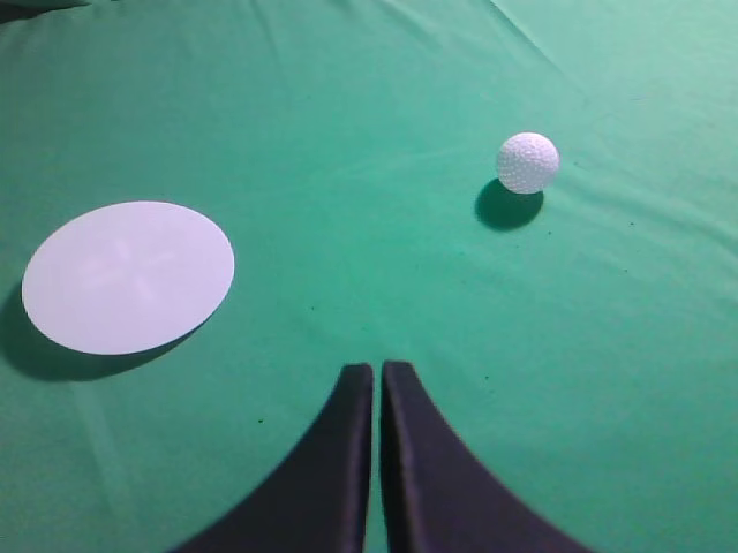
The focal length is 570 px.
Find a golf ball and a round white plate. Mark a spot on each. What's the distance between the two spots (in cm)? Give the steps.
Golf ball: pixel (528, 160), depth ≈ 36.0 cm
Round white plate: pixel (132, 275), depth ≈ 34.3 cm
Offset in the image plane ≈ 25.4 cm
Depth offset = 36.0 - 34.3 = 1.7 cm
Distance = √(offset in the image plane² + depth offset²) = √(25.4² + 1.7²) = 25.5 cm
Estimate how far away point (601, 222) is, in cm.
36.7
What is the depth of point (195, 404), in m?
0.29
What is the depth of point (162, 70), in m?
0.51
